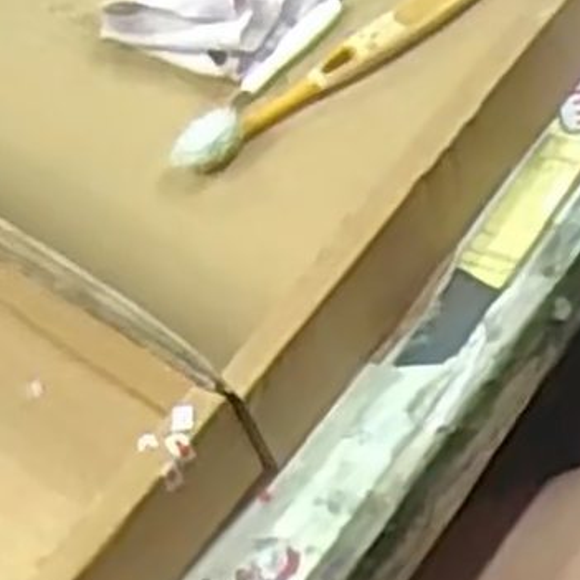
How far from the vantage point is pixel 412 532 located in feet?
1.418

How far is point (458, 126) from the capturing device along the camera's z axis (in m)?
0.413

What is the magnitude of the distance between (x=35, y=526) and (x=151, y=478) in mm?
71

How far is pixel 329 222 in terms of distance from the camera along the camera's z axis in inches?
17.96

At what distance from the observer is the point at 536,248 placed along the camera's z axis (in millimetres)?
450

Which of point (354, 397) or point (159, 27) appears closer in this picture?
point (354, 397)

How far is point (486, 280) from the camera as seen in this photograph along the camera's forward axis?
0.448 metres

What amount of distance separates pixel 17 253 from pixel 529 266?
0.170 metres

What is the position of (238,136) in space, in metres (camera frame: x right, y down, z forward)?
(-0.019, -0.056, 0.480)

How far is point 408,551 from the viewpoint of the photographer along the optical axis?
43.8 centimetres

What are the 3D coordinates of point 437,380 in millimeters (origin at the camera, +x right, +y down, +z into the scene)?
(49, 30, 438)

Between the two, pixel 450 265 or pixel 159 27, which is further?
pixel 159 27

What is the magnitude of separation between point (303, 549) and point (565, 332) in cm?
12.0

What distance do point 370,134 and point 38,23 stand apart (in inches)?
6.40

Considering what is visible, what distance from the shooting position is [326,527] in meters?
0.420

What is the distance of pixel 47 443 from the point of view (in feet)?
1.469

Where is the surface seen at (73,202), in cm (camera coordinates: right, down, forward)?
(-7.8, -3.2, 48.8)

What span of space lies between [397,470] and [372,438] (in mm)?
14

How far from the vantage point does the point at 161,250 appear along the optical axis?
47.2 centimetres

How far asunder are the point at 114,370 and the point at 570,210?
16.6cm
